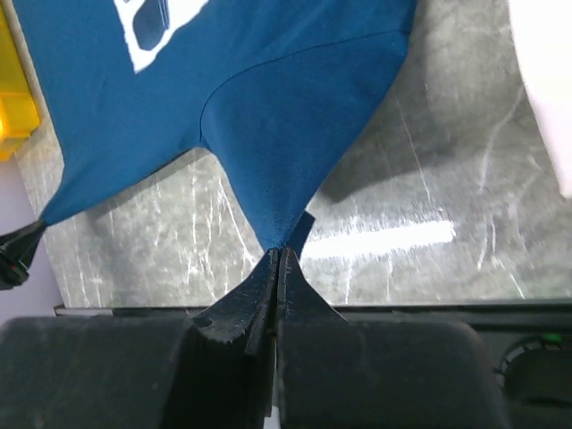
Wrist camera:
| the spot at pixel (150, 132) depth value (cm) | 42.2 |
| viewer distance to the spot at pixel (127, 201) (cm) | 50.6 |
| camera-nearest of the spot at pixel (14, 225) and the spot at pixel (105, 113) | spot at pixel (105, 113) |
